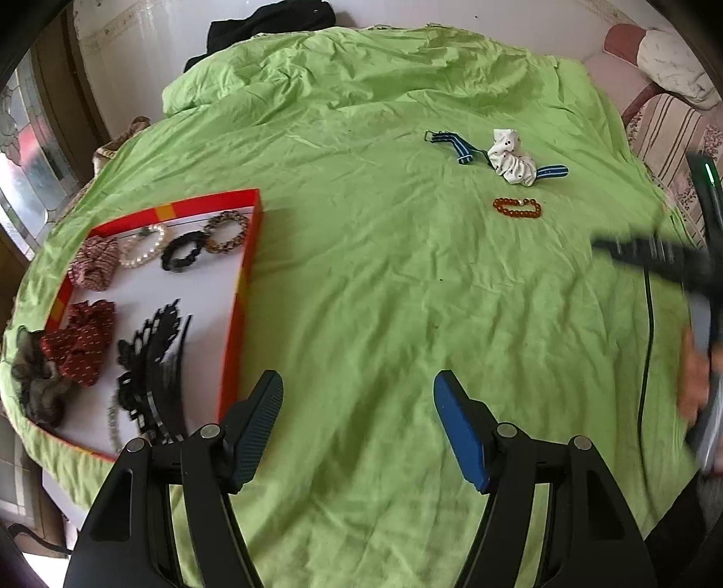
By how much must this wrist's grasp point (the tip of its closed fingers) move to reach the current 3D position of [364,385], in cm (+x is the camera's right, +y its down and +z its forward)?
(0.4, 1.9, 4.2)

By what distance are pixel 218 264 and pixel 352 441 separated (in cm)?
18.7

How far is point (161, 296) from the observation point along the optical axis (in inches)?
8.14

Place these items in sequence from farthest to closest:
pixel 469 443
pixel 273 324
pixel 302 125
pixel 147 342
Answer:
pixel 302 125
pixel 273 324
pixel 147 342
pixel 469 443

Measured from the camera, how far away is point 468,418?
0.262 feet

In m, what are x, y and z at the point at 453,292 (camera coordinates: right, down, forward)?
(0.076, -0.008, 0.217)

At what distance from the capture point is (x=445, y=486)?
0.135 m

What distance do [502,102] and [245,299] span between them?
1.887 ft

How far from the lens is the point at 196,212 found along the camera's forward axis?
26.4cm

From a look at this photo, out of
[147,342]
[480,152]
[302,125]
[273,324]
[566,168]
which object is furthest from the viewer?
[302,125]

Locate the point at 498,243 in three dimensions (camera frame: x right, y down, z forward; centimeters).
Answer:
(13.9, -5.9, 24.9)

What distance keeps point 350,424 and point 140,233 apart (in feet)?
1.043

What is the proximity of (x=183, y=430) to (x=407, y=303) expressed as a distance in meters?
0.185

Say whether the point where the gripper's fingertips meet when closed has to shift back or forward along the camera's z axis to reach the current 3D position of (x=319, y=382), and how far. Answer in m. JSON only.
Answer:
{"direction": "forward", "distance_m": 0.043}

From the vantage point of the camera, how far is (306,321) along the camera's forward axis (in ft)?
0.659

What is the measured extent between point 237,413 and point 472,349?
16.3cm

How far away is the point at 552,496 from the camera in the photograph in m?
0.053

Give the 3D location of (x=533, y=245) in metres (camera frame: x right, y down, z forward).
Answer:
(0.184, -0.060, 0.249)

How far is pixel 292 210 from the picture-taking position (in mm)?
273

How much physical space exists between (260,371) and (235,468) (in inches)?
4.74

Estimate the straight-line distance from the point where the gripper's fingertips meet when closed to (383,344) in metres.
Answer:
0.063

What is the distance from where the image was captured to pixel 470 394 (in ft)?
0.550

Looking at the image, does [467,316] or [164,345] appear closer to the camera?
[164,345]

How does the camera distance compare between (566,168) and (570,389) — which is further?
(566,168)

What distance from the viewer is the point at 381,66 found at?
1.271 feet

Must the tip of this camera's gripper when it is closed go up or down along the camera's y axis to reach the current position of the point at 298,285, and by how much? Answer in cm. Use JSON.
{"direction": "up", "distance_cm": 4.9}
